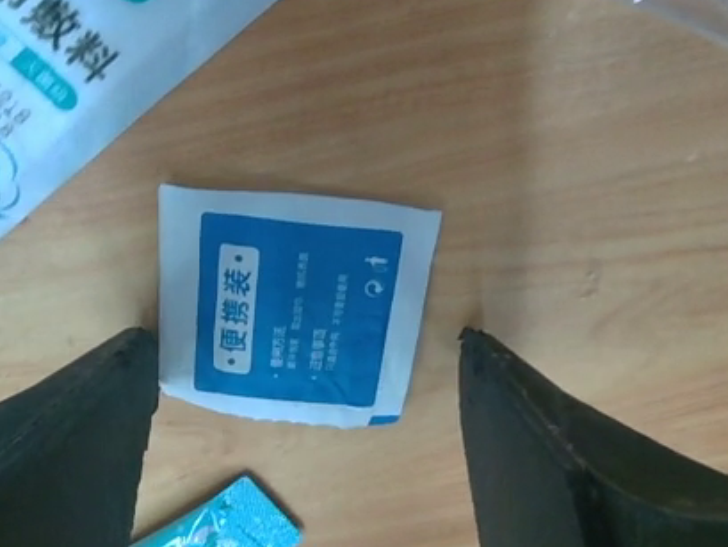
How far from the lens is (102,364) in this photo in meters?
0.119

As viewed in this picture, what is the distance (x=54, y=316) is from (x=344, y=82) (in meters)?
0.072

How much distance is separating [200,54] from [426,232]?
49mm

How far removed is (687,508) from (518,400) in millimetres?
41

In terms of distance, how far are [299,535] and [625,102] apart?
118 millimetres

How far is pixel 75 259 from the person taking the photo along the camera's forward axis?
0.138 m

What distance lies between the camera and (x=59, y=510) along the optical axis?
9.5 cm

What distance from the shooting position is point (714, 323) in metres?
0.150

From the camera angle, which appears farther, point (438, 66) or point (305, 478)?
point (305, 478)

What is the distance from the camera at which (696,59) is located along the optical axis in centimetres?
12.2

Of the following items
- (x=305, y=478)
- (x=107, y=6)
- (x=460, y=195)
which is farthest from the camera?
(x=305, y=478)

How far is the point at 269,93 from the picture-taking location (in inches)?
4.83

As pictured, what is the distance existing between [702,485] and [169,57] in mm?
94

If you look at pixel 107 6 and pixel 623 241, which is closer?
pixel 107 6

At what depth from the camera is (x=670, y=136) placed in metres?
0.129

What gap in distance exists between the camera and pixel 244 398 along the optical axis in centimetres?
15.5

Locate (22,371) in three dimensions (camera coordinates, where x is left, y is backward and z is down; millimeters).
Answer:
(69, -152, 20)

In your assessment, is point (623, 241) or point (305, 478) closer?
point (623, 241)

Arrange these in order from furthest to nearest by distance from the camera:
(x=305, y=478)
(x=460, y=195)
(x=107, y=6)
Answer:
1. (x=305, y=478)
2. (x=460, y=195)
3. (x=107, y=6)

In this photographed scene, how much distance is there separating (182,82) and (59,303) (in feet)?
0.170

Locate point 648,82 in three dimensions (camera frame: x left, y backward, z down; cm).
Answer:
(-4.6, -12.4, -3.1)

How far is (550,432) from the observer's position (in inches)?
3.67

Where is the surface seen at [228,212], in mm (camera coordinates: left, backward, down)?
(24, -134, -11)
